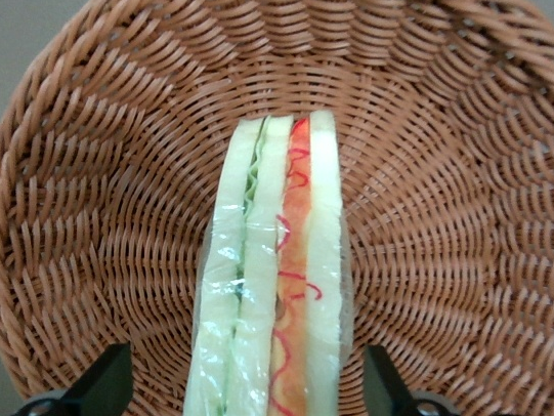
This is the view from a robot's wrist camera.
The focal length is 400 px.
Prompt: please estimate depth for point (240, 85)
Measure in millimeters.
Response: approx. 202 mm

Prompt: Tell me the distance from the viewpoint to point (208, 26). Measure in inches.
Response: approx. 7.0 in

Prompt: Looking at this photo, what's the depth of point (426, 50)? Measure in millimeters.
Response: approx. 178 mm

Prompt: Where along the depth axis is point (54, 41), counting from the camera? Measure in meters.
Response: approx. 0.163 m

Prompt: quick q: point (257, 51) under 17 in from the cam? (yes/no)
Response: yes

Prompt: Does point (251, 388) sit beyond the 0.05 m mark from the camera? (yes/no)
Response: yes

